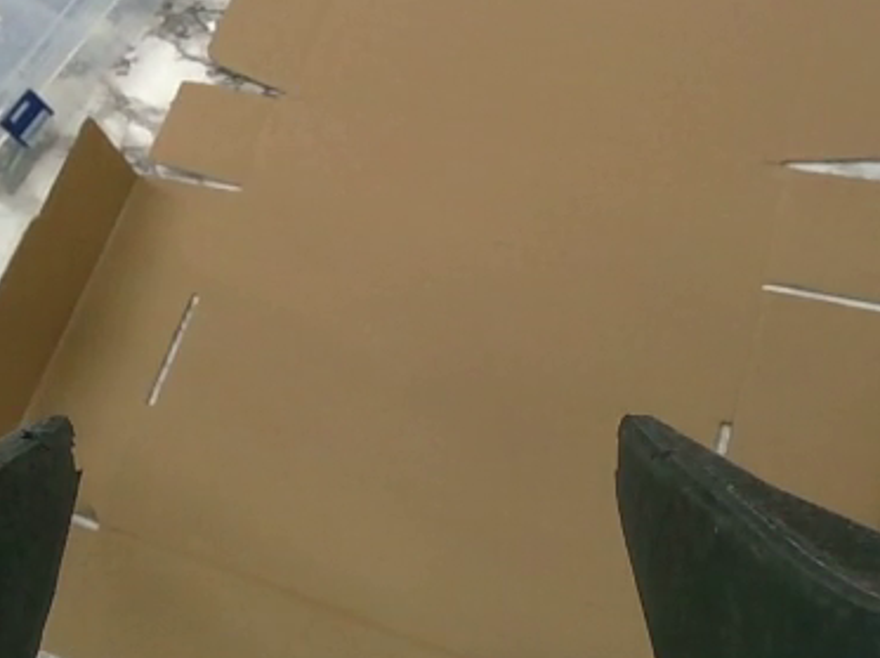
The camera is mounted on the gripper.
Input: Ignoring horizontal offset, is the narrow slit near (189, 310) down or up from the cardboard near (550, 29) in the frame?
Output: down
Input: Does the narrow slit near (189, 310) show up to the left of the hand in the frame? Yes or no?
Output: yes
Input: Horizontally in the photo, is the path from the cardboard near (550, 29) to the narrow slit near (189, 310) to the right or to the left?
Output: left
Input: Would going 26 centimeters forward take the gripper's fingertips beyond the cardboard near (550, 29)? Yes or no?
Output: no
